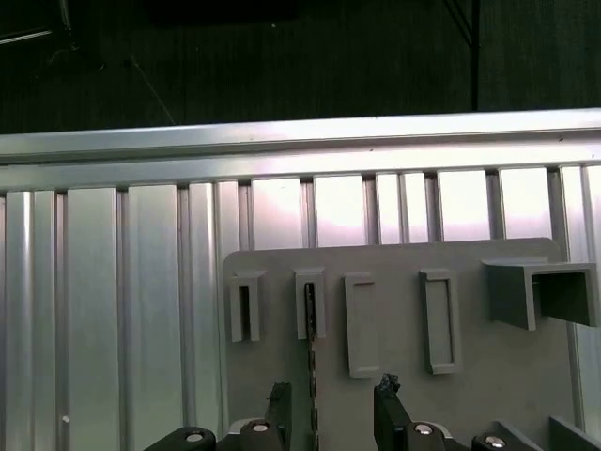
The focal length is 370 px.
- depth of the spot at column 412, row 256: 22.8 cm
- the spot at column 493, row 314 observed depth: 22.3 cm
- the spot at column 226, row 69 camera depth: 104.7 cm
- deeper object, the spot at column 96, row 237 vs the spot at column 213, row 57: the spot at column 213, row 57
